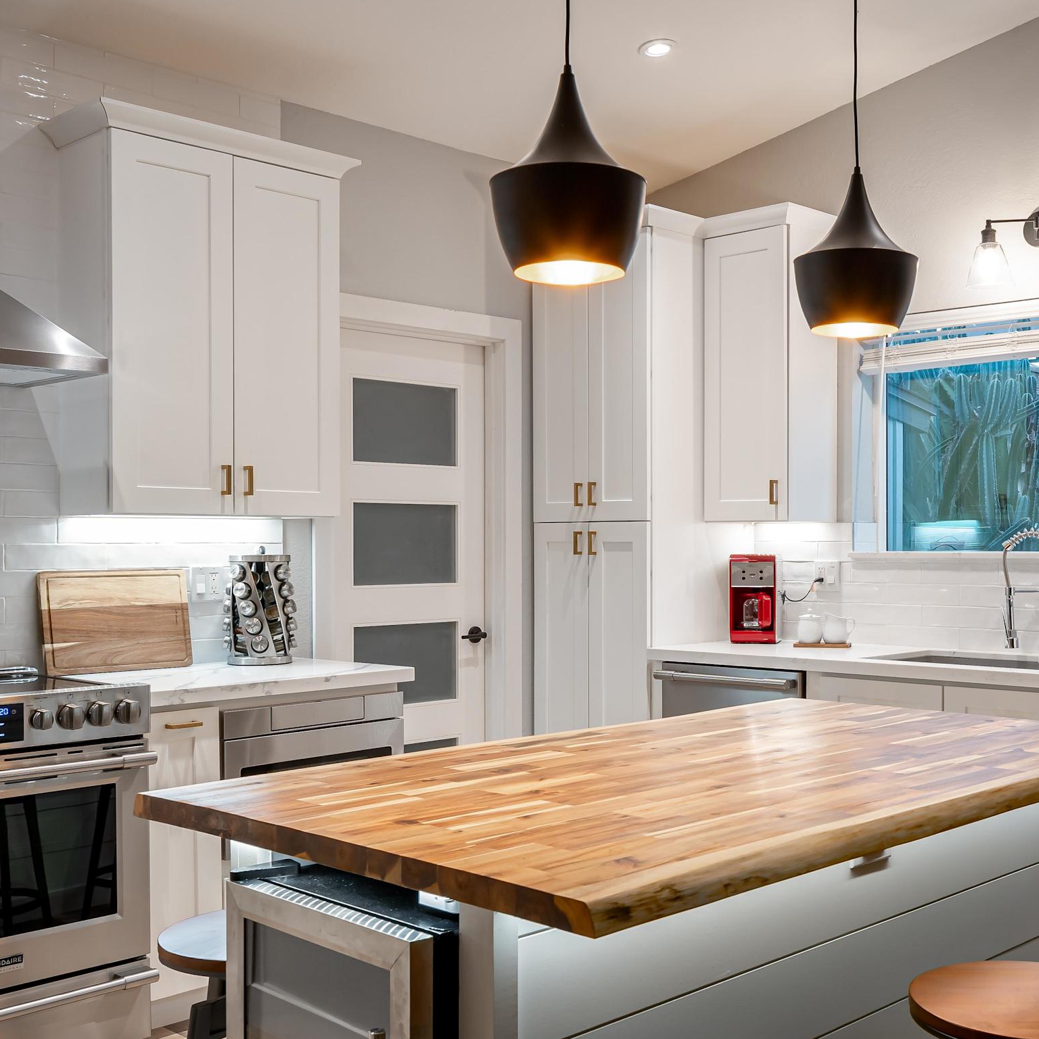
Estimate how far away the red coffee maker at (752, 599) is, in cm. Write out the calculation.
Opposite edges: (753, 554), (752, 642)
Actual size ≈ 35.9 cm
Apparent size = sqrt((753 - 752)^2 + (642 - 554)^2) = 88 px
Focal length ≈ 1320 px
Distance = focal length * actual size / apparent size = 1320 * 35.9 / 88 = 538.5 cm
